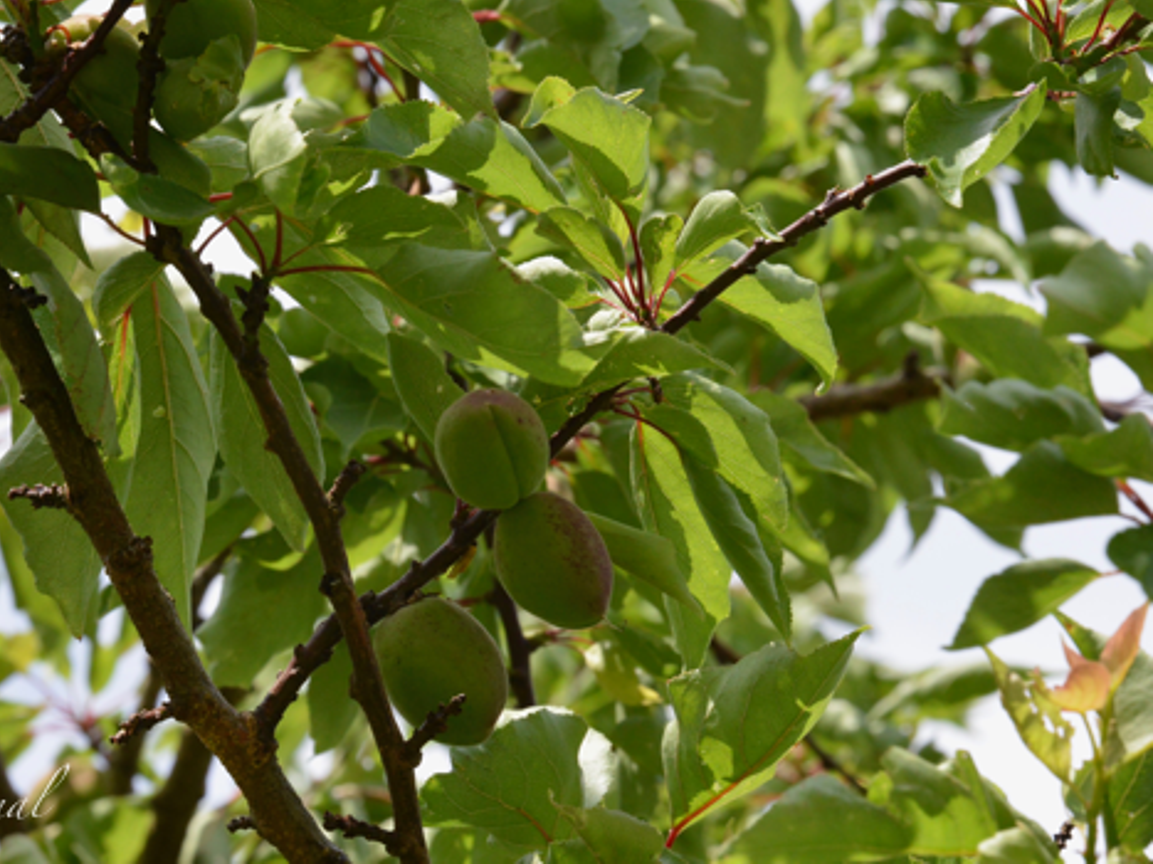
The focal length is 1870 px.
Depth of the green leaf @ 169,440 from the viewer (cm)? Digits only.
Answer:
51.5
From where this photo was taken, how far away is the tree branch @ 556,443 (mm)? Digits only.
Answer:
497
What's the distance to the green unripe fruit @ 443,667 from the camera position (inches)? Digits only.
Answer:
18.4
